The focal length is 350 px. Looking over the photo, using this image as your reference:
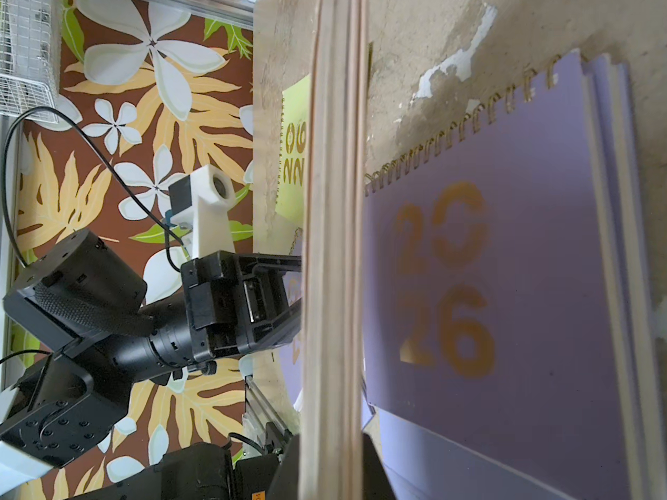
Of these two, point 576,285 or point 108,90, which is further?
point 108,90

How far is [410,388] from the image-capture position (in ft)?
0.62

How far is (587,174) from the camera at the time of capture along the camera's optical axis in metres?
0.11

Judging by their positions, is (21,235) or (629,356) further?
(21,235)

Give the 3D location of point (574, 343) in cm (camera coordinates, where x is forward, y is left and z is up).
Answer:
(11.5, -7.7, -2.8)

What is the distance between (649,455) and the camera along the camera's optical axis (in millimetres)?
112

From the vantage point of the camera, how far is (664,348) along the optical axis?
11.7 cm

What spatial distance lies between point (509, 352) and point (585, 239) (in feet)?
0.15

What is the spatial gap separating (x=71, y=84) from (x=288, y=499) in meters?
0.81

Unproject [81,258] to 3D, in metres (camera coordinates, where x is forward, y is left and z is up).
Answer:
(0.255, 0.184, -0.006)

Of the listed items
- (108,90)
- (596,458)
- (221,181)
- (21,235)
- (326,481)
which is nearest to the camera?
(326,481)

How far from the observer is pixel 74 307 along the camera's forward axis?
0.794ft

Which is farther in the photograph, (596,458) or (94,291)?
(94,291)

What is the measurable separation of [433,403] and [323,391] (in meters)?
0.12

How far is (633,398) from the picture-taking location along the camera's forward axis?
0.11 m

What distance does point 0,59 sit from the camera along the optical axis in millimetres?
570

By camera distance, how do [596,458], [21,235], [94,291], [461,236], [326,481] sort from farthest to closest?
[21,235] > [94,291] > [461,236] > [596,458] > [326,481]

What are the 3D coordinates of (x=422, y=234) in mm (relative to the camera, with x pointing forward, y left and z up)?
(184, -46, 7)

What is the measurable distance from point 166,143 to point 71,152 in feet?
0.53

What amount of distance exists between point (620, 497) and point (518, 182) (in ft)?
0.31

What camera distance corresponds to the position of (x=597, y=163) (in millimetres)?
113

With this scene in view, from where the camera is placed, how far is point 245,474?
422mm
